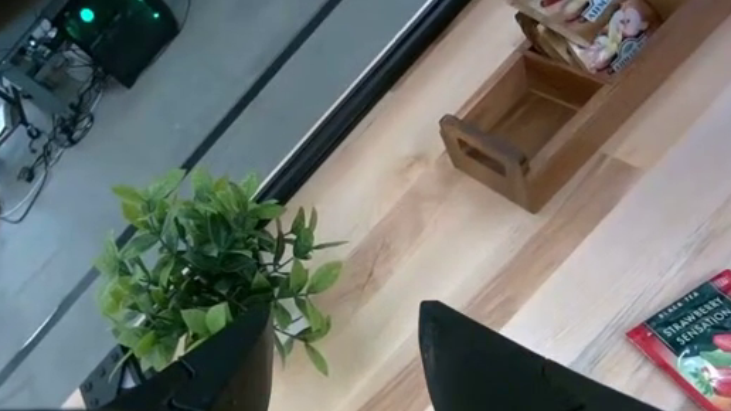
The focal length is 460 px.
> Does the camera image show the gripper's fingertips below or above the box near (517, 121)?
The gripper's fingertips appear below the box near (517, 121) in the camera image.
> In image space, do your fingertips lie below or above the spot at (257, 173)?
The fingertips appear below the spot at (257, 173) in the image.
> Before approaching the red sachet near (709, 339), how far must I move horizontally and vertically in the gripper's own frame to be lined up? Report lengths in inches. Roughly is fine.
Move 8 inches to the right and 3 inches down.
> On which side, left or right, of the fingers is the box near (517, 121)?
Pretty sure it's right.
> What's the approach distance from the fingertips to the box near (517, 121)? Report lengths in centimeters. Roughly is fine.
27 centimeters along the approach axis.
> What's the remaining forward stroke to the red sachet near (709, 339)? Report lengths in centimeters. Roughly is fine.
Roughly 12 centimeters ahead of the tips.
